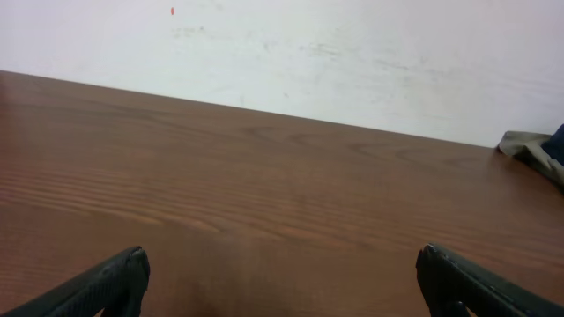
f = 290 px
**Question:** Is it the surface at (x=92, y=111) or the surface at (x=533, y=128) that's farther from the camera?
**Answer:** The surface at (x=533, y=128).

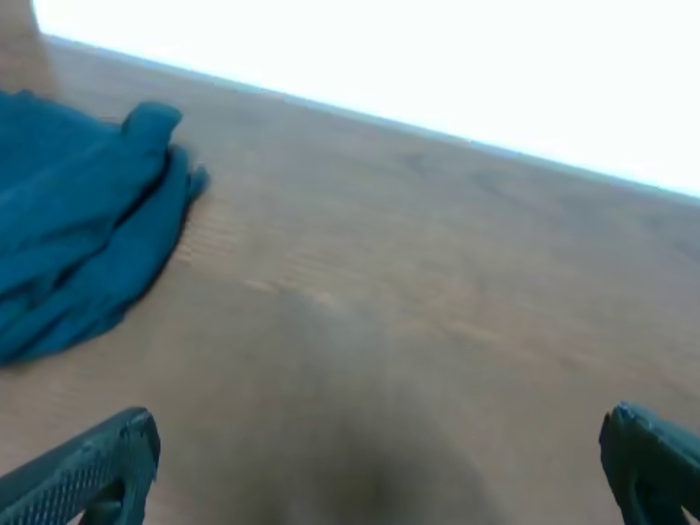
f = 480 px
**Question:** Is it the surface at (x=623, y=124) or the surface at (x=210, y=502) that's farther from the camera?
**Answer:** The surface at (x=623, y=124).

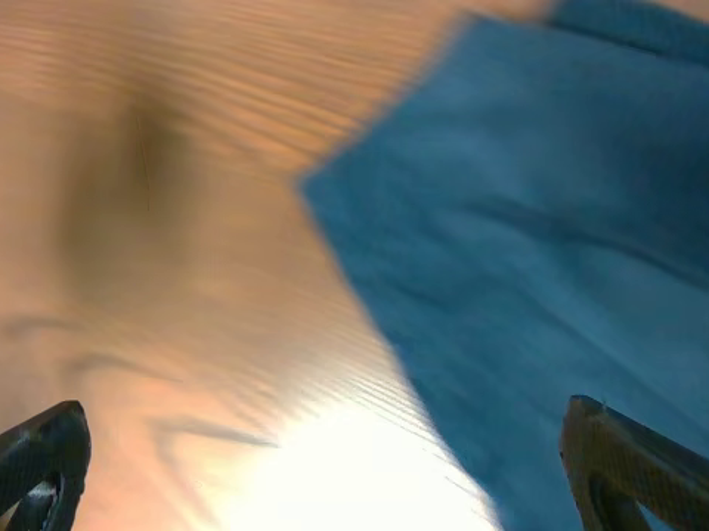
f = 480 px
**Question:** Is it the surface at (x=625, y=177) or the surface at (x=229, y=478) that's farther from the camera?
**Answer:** The surface at (x=229, y=478).

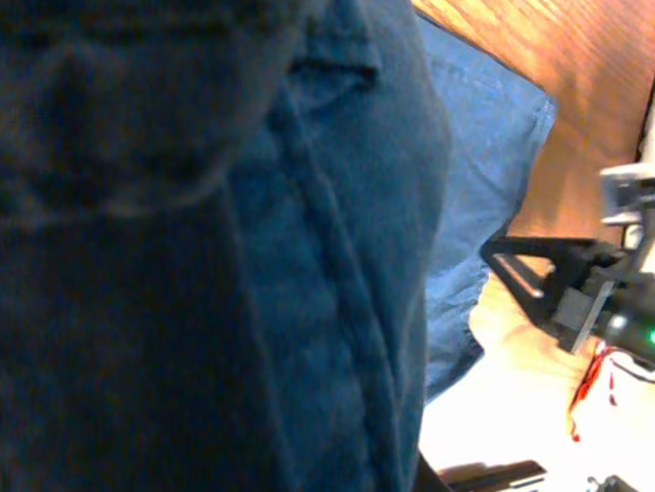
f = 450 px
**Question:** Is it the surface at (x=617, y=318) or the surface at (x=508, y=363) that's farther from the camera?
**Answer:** The surface at (x=508, y=363).

